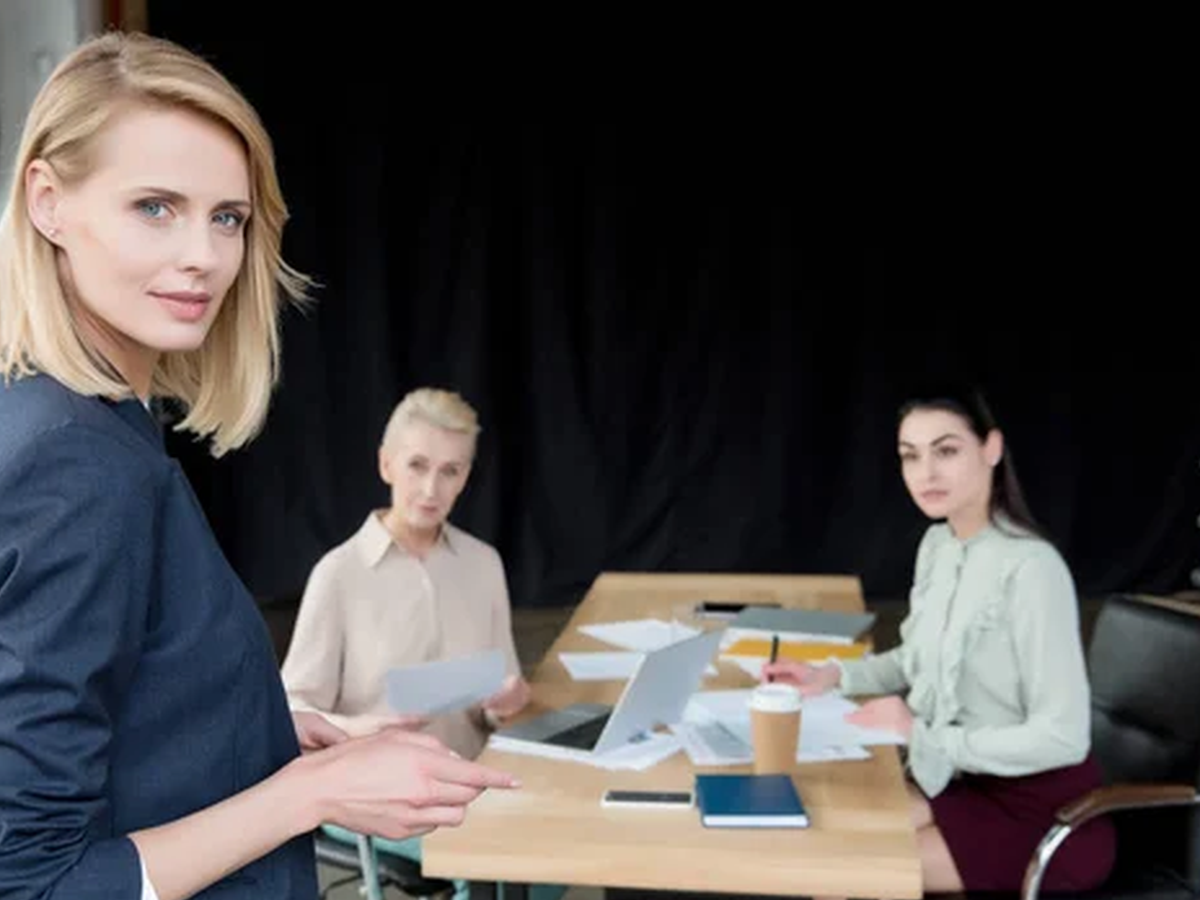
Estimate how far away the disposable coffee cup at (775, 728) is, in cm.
233.6
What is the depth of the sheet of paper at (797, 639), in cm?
336.5
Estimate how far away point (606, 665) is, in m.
3.124
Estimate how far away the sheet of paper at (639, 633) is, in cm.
344.3
